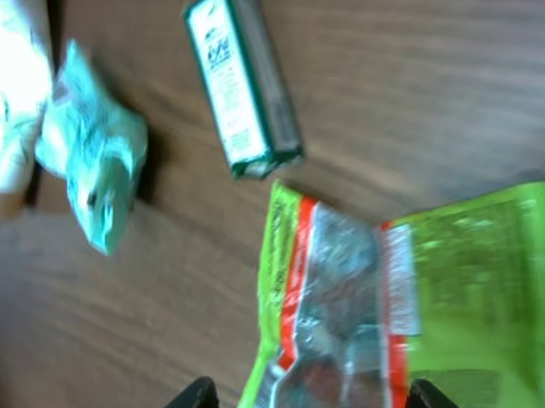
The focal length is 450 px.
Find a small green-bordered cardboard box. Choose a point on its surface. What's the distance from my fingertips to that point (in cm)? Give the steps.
Where the fingertips would meet: pixel (308, 403), depth ≈ 9.5 cm
Small green-bordered cardboard box: pixel (224, 21), depth ≈ 22.0 cm
Forward = object depth - fingertip depth = 22.0 - 9.5 = 12.5 cm
Right of the fingertips ≈ -4.1 cm
Down from the fingertips ≈ -14.0 cm
Straight-line distance = √(forward² + right² + down²) = √(12.5² + (-4.1)² + (-14.0)²) = 19.2 cm
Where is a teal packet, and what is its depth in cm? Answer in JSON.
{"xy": [94, 139], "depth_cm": 25.6}
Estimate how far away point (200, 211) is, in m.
0.283
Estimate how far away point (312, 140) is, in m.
0.239
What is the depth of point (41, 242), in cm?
37.3
